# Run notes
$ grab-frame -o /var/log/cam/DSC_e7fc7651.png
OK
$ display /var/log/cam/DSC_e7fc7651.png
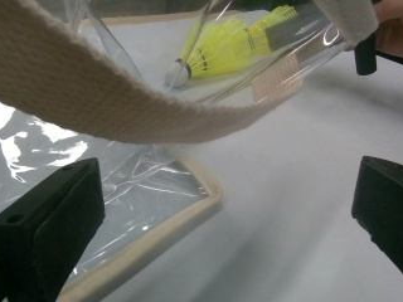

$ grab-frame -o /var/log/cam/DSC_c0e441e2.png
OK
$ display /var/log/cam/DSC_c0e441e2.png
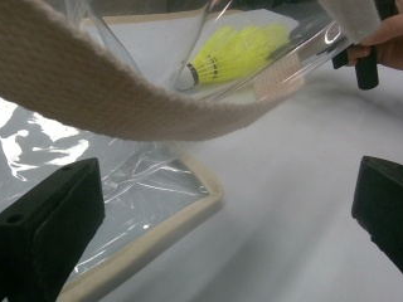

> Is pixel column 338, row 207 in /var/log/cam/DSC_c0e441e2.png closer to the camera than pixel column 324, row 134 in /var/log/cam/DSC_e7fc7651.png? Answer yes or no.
yes
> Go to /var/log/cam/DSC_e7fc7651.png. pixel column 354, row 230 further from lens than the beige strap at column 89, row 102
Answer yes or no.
yes
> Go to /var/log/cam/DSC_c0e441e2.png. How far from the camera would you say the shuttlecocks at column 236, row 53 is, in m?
~0.30 meters
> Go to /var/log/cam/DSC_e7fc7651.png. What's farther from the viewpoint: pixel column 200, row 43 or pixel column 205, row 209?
pixel column 200, row 43
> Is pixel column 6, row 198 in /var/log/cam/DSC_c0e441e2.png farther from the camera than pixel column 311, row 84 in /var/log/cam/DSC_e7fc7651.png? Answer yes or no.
no
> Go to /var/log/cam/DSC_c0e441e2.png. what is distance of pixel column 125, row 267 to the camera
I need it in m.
~0.13 meters
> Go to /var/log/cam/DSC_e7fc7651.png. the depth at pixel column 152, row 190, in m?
~0.18 meters
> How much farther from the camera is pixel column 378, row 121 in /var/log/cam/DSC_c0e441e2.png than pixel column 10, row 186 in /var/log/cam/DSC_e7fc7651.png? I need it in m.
0.15 meters
